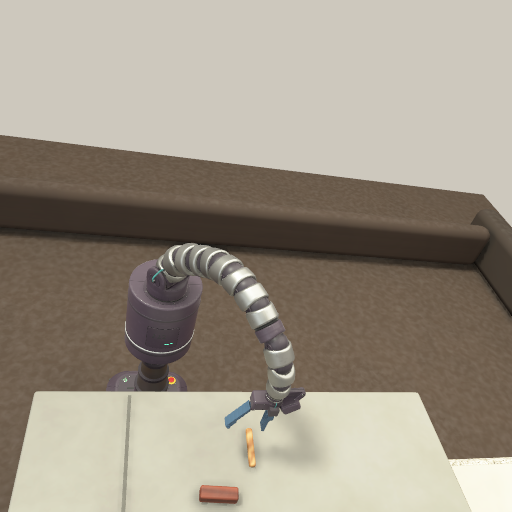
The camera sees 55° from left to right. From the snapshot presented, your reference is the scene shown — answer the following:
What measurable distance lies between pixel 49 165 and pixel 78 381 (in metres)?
2.283

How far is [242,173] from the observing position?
490.9 cm

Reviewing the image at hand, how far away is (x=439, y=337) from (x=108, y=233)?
261.8 centimetres

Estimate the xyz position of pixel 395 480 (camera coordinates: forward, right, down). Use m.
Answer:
(1.839, 0.525, 0.844)

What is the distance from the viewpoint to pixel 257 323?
58.14 inches

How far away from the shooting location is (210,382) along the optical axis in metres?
2.942

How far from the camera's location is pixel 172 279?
179.9 centimetres

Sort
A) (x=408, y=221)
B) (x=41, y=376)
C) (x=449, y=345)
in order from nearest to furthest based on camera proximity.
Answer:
(x=41, y=376) → (x=449, y=345) → (x=408, y=221)

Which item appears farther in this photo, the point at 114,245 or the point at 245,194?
the point at 245,194

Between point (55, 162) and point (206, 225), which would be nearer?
point (206, 225)

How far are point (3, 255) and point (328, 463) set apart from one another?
263.2 cm

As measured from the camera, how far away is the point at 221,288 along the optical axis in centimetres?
358.1

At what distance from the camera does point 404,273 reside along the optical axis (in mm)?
4228

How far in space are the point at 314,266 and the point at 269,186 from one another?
3.849ft

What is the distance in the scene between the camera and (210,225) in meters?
3.751

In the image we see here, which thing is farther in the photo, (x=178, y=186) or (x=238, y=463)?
(x=178, y=186)

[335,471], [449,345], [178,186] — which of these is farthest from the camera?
[178,186]

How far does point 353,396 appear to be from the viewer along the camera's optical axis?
2.094 metres

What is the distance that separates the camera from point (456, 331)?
380.0 centimetres

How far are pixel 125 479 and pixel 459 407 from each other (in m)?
2.408

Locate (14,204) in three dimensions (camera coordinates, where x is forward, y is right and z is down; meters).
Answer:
(3.385, -1.672, -0.357)

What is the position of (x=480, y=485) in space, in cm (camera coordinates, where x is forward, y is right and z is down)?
(221.7, 101.8, 104.1)

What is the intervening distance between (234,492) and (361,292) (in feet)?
8.195
